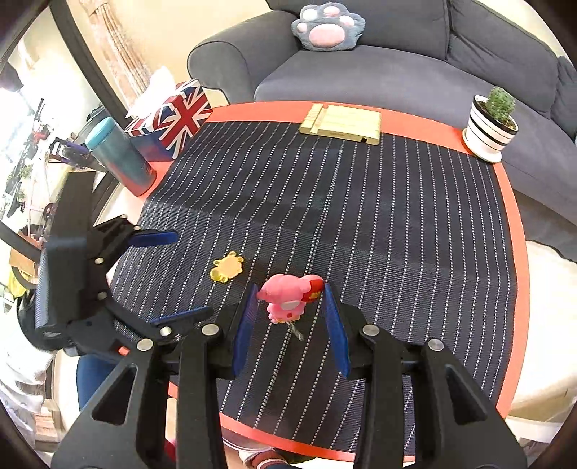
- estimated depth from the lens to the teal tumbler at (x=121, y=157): 0.278 m
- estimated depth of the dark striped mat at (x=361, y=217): 0.252 m
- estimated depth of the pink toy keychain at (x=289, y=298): 0.119 m
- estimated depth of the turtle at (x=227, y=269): 0.237 m
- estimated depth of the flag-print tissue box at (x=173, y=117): 0.336 m
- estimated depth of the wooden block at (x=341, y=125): 0.313 m
